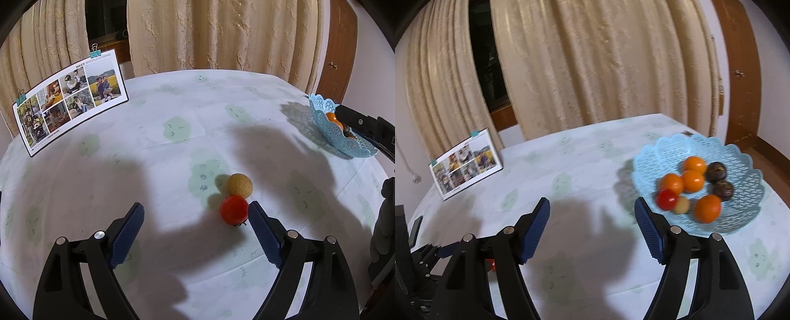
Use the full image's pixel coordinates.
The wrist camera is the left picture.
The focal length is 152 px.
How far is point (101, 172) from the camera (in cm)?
17.3
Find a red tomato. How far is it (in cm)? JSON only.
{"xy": [234, 210], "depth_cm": 12.2}
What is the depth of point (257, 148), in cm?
20.3
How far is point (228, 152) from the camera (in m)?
0.20
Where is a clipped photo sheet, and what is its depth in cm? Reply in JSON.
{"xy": [72, 103], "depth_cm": 23.2}
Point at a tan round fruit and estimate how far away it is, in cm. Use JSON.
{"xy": [239, 185], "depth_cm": 14.0}
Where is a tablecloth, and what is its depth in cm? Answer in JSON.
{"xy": [247, 103], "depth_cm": 30.1}
